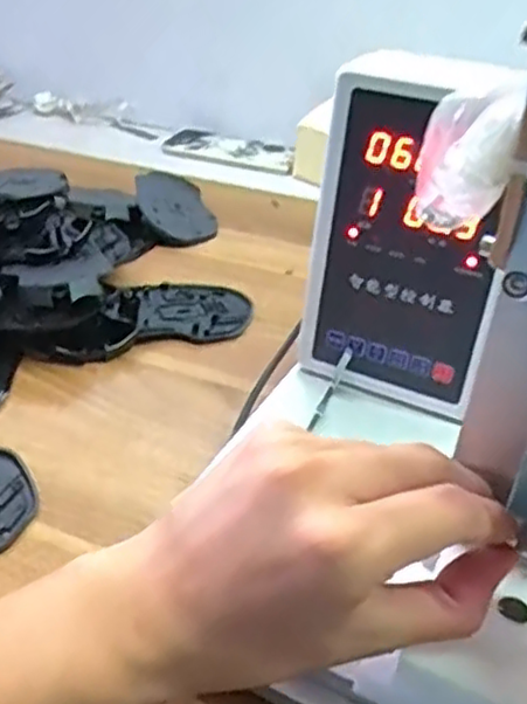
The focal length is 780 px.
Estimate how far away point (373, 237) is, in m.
0.393
